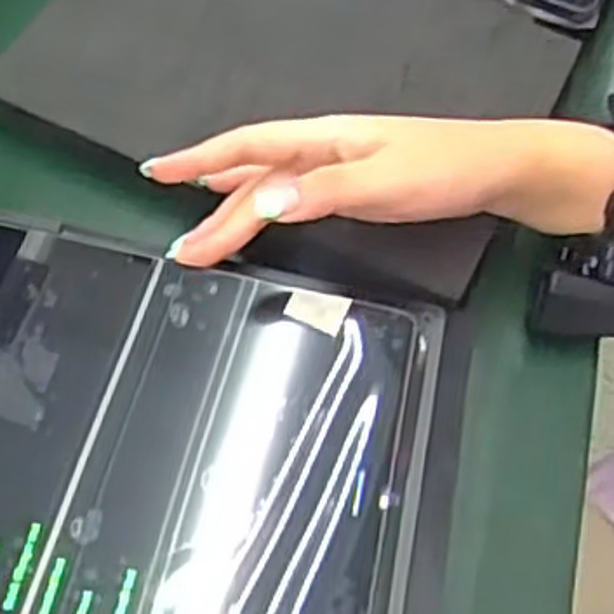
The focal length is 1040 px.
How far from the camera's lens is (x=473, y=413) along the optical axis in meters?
0.476

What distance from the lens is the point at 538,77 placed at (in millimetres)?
571

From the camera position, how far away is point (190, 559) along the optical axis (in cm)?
39.6

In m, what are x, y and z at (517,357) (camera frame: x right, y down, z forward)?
(0.096, 0.022, 0.493)

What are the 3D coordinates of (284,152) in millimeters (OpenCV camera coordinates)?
(-10, -66, 440)

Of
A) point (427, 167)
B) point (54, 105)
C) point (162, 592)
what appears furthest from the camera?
point (54, 105)

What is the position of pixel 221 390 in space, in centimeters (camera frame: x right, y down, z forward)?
(-3.6, 3.4, 43.1)

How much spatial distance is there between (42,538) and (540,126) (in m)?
0.275

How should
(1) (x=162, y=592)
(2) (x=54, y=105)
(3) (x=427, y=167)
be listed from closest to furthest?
1. (1) (x=162, y=592)
2. (3) (x=427, y=167)
3. (2) (x=54, y=105)

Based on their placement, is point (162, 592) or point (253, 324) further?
point (253, 324)

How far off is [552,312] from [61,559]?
23.7 centimetres

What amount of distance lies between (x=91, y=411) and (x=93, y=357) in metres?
0.024

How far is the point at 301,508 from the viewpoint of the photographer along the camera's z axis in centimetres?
40.7

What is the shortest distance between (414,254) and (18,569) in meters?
0.220

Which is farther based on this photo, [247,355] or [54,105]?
[54,105]

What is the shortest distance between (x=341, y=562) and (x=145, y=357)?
0.375 feet

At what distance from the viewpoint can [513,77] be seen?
0.569 m

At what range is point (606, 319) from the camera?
480mm

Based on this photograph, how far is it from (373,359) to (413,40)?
214 mm

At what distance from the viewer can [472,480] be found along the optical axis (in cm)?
45.9

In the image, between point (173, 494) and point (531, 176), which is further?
point (531, 176)

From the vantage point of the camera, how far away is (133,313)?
0.440m

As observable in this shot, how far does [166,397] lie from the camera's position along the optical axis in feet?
1.398
